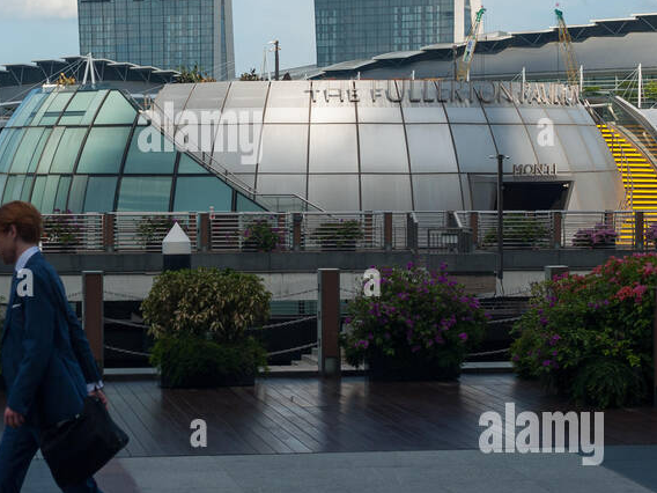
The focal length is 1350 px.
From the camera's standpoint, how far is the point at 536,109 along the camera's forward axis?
38436mm

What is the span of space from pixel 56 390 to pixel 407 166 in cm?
2785

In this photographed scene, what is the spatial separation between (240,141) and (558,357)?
21467 millimetres

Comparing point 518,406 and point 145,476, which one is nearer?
point 145,476

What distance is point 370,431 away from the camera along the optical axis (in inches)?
515

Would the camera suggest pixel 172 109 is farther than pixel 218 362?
Yes

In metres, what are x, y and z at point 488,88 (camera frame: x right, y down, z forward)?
(4.48, -4.44, 38.38)

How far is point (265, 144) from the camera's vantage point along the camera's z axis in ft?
115

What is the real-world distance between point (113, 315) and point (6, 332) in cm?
2151

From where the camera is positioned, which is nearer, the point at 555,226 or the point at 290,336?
the point at 290,336

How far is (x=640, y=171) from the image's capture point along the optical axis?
44.7 meters

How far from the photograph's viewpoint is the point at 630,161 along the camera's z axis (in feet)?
148

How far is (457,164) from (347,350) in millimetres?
19725

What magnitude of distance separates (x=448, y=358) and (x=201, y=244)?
15.6m

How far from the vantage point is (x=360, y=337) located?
1595cm

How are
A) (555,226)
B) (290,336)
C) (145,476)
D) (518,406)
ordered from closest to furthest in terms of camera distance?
(145,476) < (518,406) < (290,336) < (555,226)

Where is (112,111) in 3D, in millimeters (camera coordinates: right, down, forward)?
(-5667, -3543, 35126)

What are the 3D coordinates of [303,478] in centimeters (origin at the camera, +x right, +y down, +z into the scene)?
(-21, 187, 1103)

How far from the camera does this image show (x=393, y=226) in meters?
32.7

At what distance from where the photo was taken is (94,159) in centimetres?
3446

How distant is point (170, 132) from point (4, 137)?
7.46m

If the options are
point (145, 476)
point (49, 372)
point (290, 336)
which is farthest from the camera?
point (290, 336)

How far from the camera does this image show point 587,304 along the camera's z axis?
14629 millimetres
